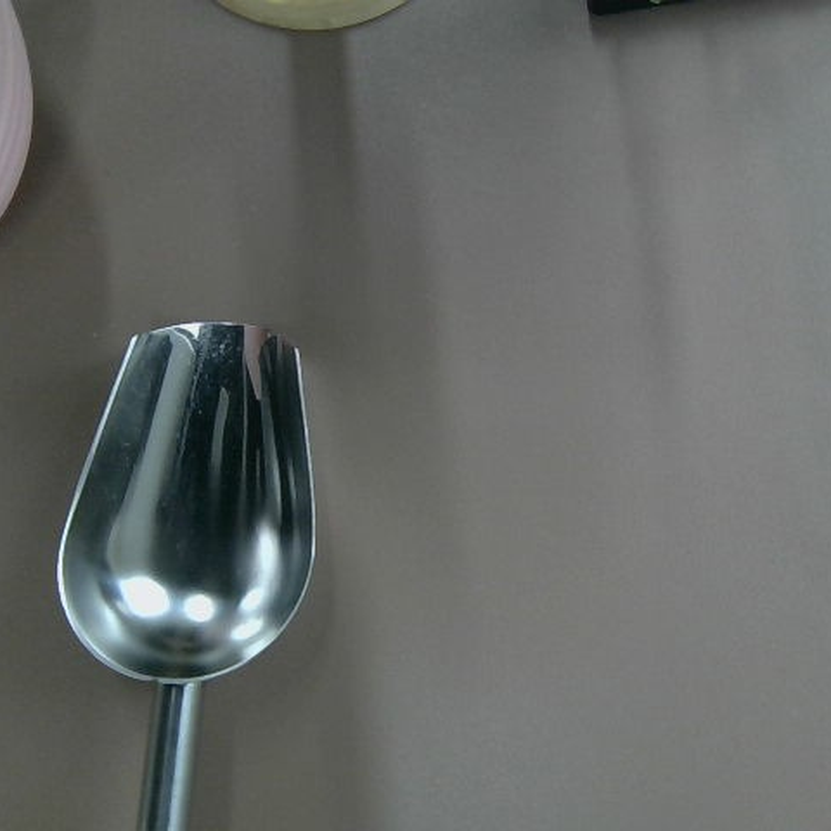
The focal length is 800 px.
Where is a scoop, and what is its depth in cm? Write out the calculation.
Pixel: (187, 537)
Edges: (64, 533), (295, 610)
Size in pixels = √((295 − 64)² + (610 − 533)²) = 243 px
Real size ≈ 9.6 cm
Depth = focal length × real size ÷ size in pixels = 800 × 9.6 ÷ 243 = 31.6 cm
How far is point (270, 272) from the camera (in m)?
0.36
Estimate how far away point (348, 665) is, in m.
0.35
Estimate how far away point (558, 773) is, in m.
0.35
